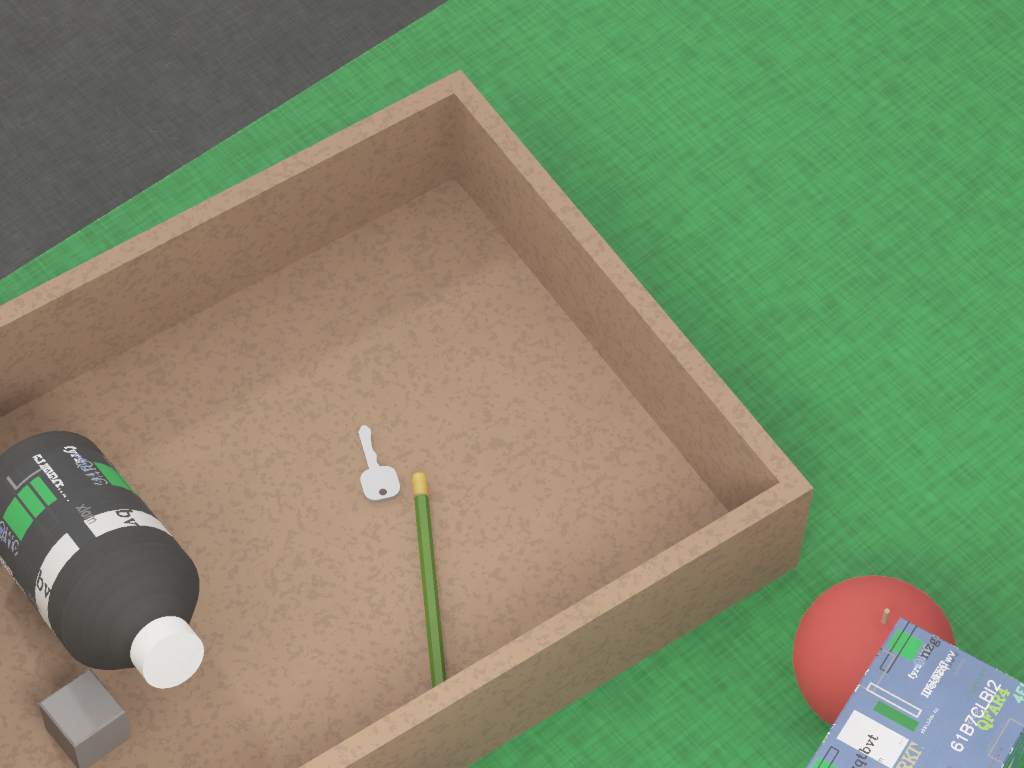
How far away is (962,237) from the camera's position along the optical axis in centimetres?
150.2

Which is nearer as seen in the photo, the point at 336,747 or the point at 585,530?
the point at 336,747

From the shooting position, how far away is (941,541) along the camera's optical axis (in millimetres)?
1402

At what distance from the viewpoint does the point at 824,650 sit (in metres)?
1.302

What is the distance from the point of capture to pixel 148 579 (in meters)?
1.277

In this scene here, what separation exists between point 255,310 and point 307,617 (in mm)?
182

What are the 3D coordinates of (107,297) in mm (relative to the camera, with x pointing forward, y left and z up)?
(1407, 200, 43)

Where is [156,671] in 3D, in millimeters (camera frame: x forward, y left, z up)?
(1266, 158, -128)

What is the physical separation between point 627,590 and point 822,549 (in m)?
0.141

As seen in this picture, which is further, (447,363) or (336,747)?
(447,363)

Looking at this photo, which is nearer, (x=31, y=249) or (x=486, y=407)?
(x=486, y=407)

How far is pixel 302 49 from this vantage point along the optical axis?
93.32 inches

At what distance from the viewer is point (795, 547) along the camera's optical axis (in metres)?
1.373

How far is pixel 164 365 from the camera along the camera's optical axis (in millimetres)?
1448

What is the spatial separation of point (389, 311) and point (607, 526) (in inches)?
6.62

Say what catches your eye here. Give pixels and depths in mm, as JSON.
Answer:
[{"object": "cube", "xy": [85, 719], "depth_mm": 1308}, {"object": "bottle", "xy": [97, 560], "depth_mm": 1275}]

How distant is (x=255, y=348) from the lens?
145.4cm

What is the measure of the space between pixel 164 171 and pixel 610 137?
83.5 centimetres
